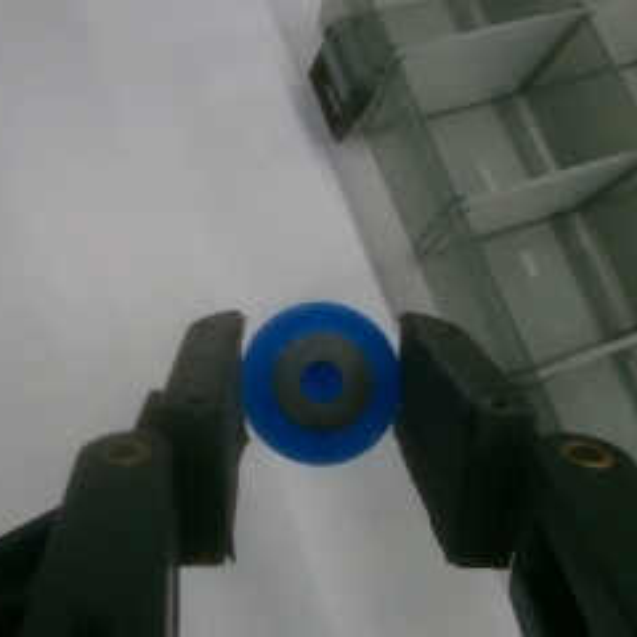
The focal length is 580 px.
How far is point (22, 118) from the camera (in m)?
0.19
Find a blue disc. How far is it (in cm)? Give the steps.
Position in the image: (311, 322)
Edge pixels: (321, 303), (321, 463)
Apparent size = 463 − 303 = 160 px
True size ≈ 2.4 cm
Distance = focal length × true size / apparent size = 580 × 2.4 / 160 = 8.7 cm
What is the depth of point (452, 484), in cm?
7.3
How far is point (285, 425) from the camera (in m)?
0.09
